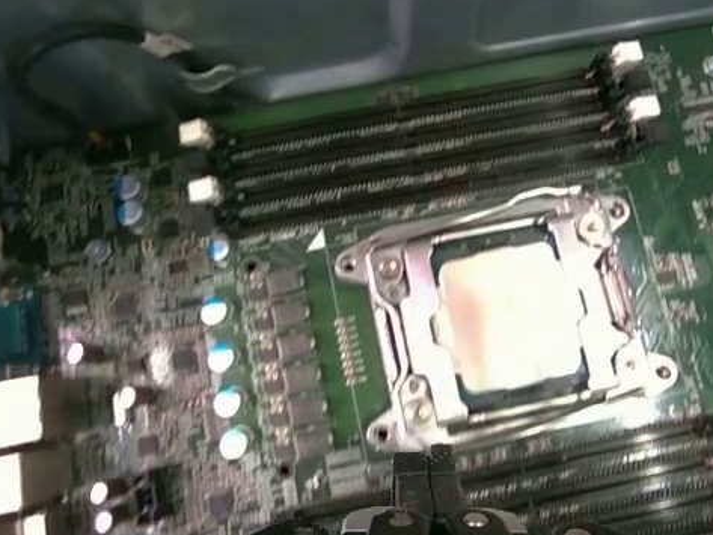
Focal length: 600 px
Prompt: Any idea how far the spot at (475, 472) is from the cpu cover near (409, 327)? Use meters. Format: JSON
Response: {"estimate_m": 0.049}

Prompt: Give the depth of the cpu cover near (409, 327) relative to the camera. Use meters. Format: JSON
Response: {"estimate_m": 0.193}

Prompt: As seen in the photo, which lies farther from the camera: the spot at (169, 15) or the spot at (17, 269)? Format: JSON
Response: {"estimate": "spot at (17, 269)"}

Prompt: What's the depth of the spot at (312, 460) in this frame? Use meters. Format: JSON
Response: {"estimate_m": 0.192}

